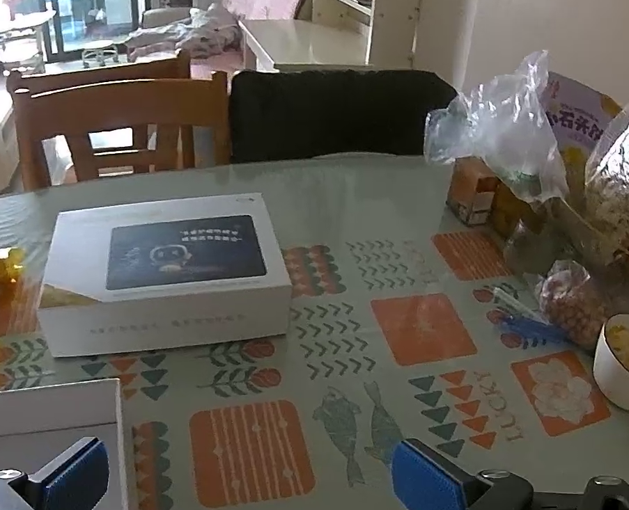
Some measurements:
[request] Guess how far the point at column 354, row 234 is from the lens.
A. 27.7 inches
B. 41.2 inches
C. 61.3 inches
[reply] A. 27.7 inches
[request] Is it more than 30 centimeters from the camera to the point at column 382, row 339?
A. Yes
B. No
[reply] A. Yes
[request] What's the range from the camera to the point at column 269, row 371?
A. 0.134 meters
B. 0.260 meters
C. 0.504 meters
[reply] C. 0.504 meters
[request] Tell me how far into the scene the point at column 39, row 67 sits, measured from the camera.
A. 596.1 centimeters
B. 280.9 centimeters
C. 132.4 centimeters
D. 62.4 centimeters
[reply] B. 280.9 centimeters
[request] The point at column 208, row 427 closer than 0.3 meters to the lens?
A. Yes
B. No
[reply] B. No
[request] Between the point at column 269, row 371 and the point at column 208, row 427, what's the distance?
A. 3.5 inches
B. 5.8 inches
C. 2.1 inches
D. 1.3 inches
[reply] A. 3.5 inches
